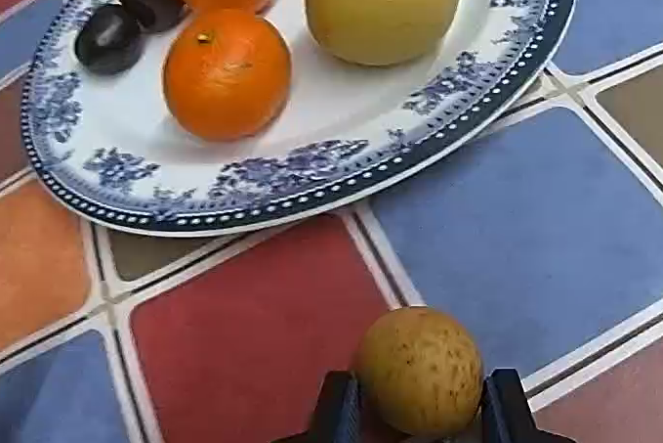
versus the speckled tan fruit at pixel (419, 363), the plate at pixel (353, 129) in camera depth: farther
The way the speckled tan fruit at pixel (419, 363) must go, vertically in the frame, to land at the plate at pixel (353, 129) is up.
